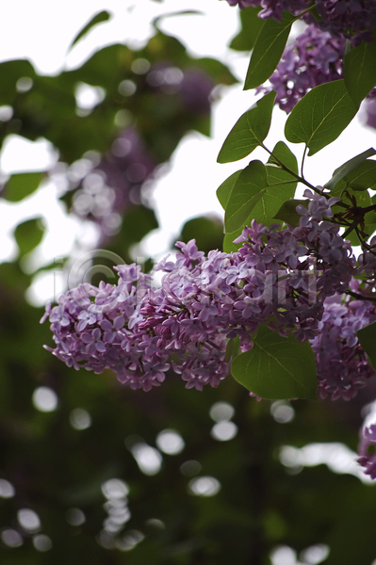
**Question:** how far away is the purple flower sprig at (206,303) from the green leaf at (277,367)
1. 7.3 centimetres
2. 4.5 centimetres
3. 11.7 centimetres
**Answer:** 1

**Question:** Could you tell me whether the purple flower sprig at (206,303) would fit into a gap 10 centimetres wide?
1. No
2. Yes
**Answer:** 2

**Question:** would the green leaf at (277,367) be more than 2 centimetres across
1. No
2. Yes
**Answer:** 2

